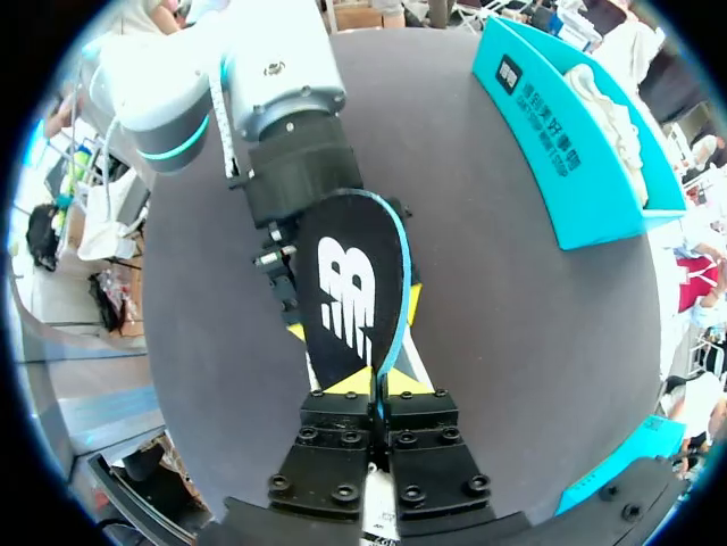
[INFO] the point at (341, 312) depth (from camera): 11.8 centimetres
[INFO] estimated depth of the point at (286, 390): 23.3 centimetres
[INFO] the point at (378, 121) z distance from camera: 27.7 centimetres
